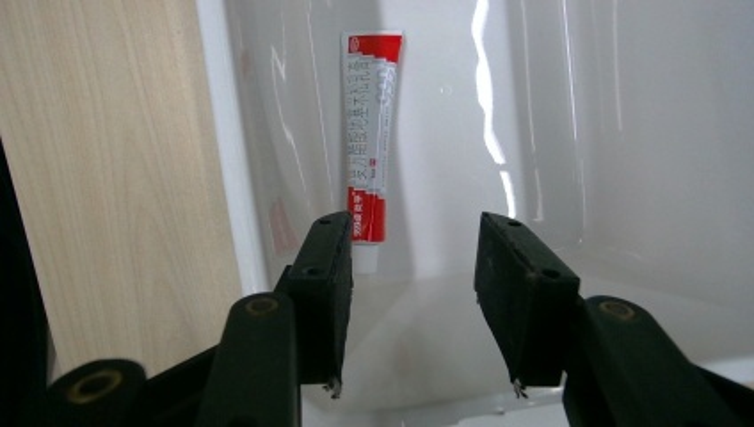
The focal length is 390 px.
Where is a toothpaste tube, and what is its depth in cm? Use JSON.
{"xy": [370, 48], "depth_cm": 22.0}
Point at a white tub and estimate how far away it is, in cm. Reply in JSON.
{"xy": [575, 112], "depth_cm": 23.2}
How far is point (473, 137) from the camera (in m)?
0.230
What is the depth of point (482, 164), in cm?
23.2
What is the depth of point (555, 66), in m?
0.229
